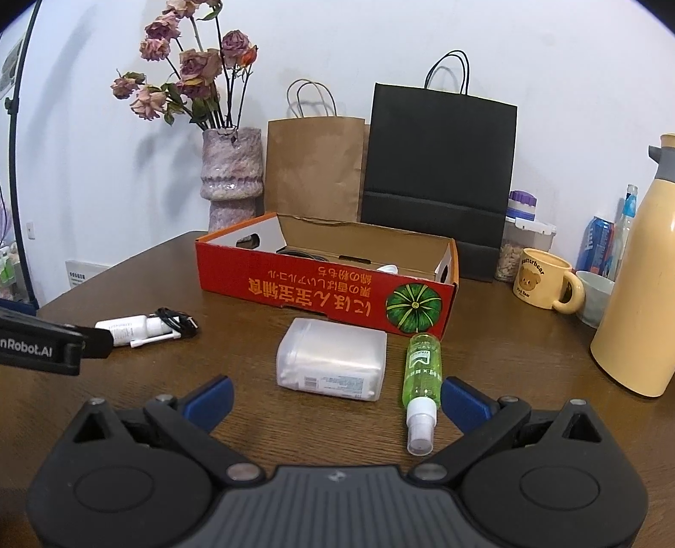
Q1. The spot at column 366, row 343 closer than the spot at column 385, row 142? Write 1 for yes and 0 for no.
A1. 1

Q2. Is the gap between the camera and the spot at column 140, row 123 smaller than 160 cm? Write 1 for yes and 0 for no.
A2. 1

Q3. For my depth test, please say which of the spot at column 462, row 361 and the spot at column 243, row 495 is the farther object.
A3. The spot at column 462, row 361.

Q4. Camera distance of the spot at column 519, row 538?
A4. Around 3.0 cm.

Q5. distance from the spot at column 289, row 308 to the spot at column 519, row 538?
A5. Around 37.1 cm.

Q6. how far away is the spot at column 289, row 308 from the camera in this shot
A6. Around 39.0 cm.

